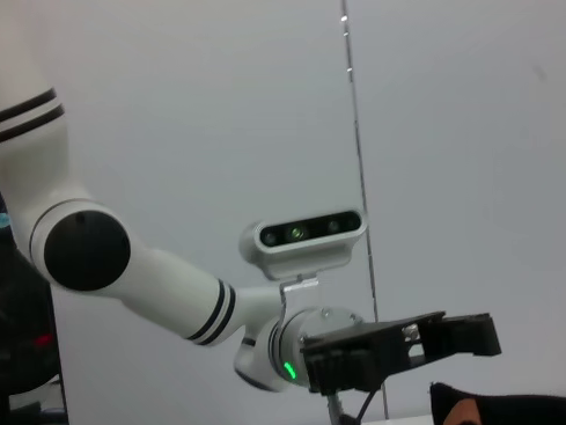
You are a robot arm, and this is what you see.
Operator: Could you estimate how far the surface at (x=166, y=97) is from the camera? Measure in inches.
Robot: 34.1
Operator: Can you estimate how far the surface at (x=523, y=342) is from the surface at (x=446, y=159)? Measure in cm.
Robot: 25.8
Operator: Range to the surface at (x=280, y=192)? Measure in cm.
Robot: 87.8
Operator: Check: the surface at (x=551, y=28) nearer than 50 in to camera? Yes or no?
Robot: yes
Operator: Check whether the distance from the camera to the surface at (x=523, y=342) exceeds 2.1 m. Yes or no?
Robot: no
